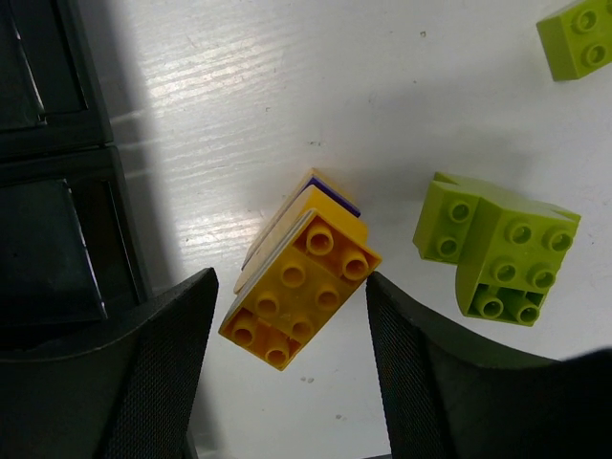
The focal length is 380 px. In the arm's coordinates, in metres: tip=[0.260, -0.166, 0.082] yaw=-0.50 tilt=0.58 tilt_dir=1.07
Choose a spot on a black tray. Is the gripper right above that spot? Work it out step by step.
Black tray: at (56, 239)
Going straight down, the gripper lands at: (289, 276)
Offset right in the picture ≈ -0.144 m
Offset up in the picture ≈ -0.010 m, ignoring height (the point only appears above the landing spot because of the viewpoint)
Picture right, in the arm's axes = (cos(yaw), sin(yaw)) = (cos(-0.50), sin(-0.50)) = (0.878, -0.479)
Picture up, in the arm's axes = (-sin(yaw), cos(yaw)) = (0.479, 0.878)
Move = offset right · picture right + offset up · picture up = -0.144 · (0.878, -0.479) + (-0.010) · (0.479, 0.878) = (-0.131, 0.060) m
New position = tip + move = (0.260, -0.166) + (-0.131, 0.060) = (0.129, -0.106) m
Distance to move = √((-0.131)² + 0.060²) = 0.144 m
Lined up (within 0.02 m)? 0.144 ≥ 0.02, so no
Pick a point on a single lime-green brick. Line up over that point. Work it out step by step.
Single lime-green brick: at (577, 36)
Going straight down, the gripper lands at: (289, 276)
Offset right in the picture ≈ 0.130 m
Offset up in the picture ≈ 0.098 m
Picture right, in the arm's axes = (cos(yaw), sin(yaw)) = (cos(-0.50), sin(-0.50)) = (0.878, -0.479)
Picture up, in the arm's axes = (-sin(yaw), cos(yaw)) = (0.479, 0.878)
Move = offset right · picture right + offset up · picture up = 0.130 · (0.878, -0.479) + 0.098 · (0.479, 0.878) = (0.161, 0.024) m
New position = tip + move = (0.260, -0.166) + (0.161, 0.024) = (0.421, -0.142) m
Distance to move = √(0.161² + 0.024²) = 0.163 m
Lined up to begin with (within 0.02 m)? 0.163 ≥ 0.02, so no
